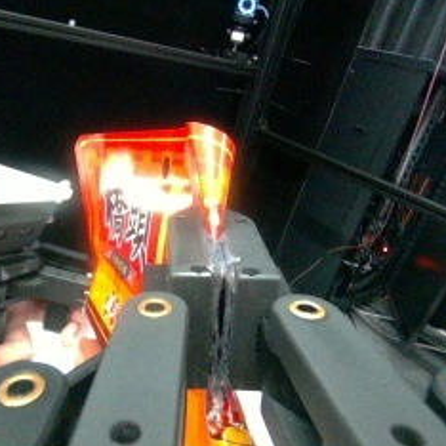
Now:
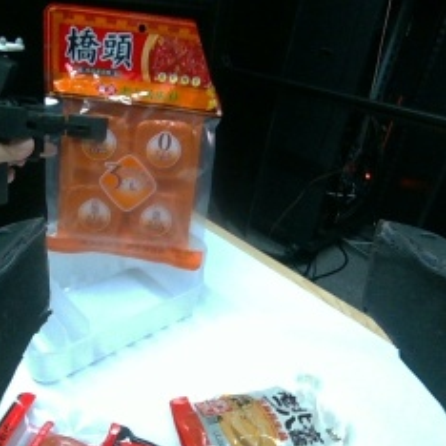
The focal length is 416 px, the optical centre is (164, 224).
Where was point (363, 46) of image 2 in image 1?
[396, 130]
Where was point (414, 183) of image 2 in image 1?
[431, 266]
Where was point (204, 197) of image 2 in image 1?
hidden
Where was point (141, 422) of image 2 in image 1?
out of view
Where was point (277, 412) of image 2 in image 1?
out of view
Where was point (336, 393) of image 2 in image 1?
out of view
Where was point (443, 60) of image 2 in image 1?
out of view
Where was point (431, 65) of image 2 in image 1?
out of view
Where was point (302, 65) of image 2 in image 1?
[334, 137]
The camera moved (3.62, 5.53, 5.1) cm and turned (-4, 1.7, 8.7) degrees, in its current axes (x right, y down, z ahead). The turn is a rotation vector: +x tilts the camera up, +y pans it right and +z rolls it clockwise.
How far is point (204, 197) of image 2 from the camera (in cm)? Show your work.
Match in image 1: hidden, so can't triangulate
Estimated depth ≈ 47.3 cm
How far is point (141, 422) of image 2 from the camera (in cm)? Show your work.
Match in image 1: out of view, so can't triangulate
Estimated depth ≈ 38.0 cm
